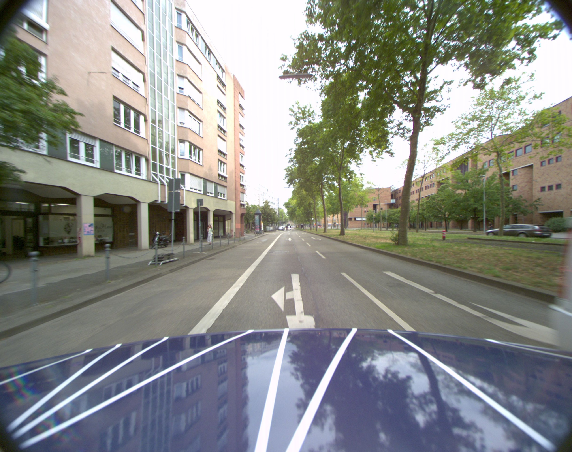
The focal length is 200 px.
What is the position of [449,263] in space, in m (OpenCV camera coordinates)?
(5.73, 1.23, 7.07)

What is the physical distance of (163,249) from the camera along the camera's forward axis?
14.7 metres

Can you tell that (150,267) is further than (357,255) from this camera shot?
No

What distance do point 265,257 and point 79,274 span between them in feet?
23.7

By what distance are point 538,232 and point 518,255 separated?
14.9 meters

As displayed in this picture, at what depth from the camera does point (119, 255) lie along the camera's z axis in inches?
467

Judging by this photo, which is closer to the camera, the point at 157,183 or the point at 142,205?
the point at 142,205

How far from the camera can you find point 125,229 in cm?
1434

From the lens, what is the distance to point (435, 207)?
40.0 metres

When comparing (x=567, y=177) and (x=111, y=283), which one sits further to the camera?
(x=567, y=177)

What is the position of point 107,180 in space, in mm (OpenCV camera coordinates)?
(-9746, -2592, 10886)

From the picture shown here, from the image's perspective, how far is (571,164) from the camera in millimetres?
30378

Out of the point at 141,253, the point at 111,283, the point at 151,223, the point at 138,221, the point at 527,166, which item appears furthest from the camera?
the point at 527,166

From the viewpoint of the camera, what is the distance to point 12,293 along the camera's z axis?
5214mm

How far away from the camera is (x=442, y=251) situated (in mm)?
9564

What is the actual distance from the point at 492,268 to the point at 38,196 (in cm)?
1899

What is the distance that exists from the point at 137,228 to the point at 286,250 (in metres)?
9.63

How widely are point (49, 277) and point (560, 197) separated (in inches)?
2262

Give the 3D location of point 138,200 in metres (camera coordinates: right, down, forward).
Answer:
(-9.34, -1.71, 12.60)

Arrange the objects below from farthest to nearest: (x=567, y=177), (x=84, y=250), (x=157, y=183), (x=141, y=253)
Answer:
(x=567, y=177) → (x=157, y=183) → (x=141, y=253) → (x=84, y=250)

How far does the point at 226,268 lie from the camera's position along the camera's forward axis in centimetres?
842

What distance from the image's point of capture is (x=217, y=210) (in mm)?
22684

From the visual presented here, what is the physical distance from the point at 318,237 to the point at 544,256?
62.7 ft
